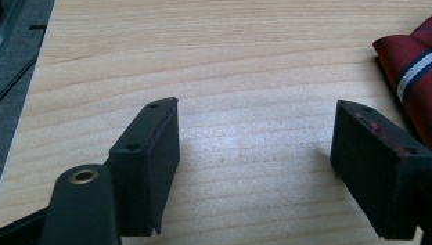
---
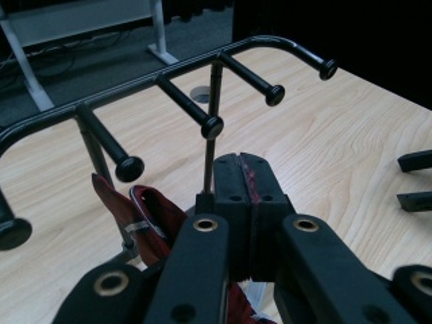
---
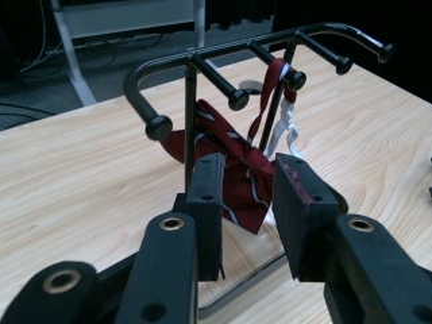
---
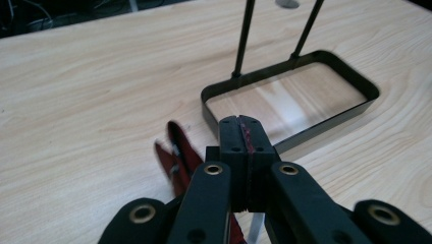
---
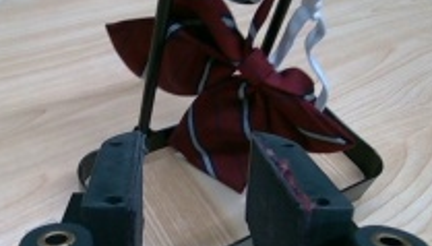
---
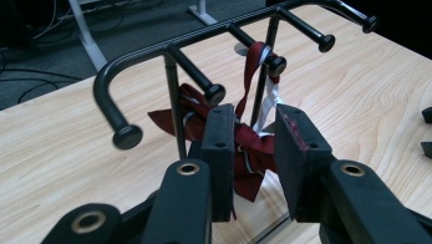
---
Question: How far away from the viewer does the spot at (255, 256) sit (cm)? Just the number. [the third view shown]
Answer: 28.3

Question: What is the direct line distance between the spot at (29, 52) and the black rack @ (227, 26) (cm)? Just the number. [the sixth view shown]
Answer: 174.5

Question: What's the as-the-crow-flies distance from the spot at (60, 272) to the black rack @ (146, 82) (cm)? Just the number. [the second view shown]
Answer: 21.6

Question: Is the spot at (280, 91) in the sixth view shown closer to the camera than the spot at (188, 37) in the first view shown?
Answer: Nope

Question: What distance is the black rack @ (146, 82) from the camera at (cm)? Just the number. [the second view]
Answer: 15.6

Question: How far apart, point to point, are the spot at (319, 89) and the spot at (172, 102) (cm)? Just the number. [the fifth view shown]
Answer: 13.8

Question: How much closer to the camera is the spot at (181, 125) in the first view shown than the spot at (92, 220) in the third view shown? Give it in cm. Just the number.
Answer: 19.4

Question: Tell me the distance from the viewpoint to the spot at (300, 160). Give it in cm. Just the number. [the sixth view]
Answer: 7.6

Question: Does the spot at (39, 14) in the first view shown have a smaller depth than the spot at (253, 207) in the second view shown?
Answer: Nope

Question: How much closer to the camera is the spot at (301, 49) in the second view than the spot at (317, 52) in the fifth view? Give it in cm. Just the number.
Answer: 28.1

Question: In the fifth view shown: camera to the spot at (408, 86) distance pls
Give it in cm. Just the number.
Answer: 45.8

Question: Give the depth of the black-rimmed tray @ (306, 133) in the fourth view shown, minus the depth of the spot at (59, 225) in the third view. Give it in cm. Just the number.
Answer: -8.1

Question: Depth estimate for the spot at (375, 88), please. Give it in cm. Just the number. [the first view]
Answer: 12.1

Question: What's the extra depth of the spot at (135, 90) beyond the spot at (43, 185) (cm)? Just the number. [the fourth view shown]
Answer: 7.6

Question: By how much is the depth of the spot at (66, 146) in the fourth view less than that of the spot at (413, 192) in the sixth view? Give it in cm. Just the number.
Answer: 7.0

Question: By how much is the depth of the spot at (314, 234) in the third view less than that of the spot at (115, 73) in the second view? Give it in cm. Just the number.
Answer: 153.6

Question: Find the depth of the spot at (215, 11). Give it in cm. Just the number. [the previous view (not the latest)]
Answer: 22.6

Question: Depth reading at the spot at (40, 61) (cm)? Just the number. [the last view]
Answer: 148.5

